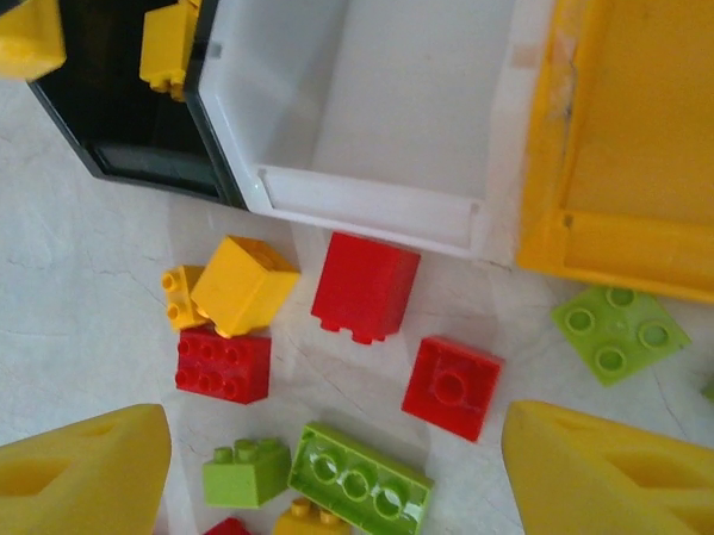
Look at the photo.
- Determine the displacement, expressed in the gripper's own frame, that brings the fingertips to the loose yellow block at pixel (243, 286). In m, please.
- 0.042 m to the left, then 0.041 m down, then 0.124 m forward
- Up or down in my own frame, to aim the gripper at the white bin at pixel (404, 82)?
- up
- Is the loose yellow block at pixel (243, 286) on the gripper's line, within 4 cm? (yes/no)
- no
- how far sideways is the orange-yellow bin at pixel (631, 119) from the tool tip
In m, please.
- 0.115 m to the right
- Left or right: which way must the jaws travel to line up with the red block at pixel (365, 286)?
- right
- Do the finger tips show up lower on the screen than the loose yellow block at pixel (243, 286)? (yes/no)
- yes
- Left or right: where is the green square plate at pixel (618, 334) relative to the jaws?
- right
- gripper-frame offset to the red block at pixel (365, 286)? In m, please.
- 0.014 m to the right, then 0.027 m down, then 0.100 m forward
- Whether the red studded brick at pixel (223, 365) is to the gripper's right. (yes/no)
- no
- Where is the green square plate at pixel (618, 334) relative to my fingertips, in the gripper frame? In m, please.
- 0.100 m to the right, then 0.026 m down, then 0.066 m forward
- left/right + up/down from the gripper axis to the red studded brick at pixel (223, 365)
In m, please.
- 0.055 m to the left, then 0.086 m down
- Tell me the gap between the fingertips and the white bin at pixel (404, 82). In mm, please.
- about 180 mm
